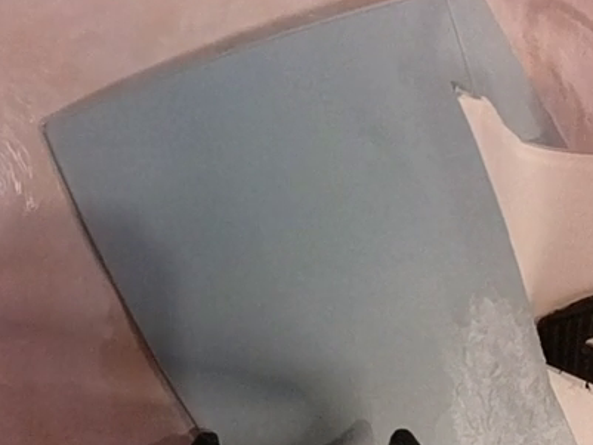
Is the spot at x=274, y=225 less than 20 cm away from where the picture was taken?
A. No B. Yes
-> B
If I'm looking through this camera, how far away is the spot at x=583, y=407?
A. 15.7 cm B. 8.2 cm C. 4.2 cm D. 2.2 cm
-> A
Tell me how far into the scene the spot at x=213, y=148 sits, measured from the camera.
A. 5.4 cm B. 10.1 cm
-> B
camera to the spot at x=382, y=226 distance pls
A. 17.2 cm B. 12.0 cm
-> B
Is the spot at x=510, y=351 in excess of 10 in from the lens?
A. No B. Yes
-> A
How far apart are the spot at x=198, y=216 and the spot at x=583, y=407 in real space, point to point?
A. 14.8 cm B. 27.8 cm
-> A
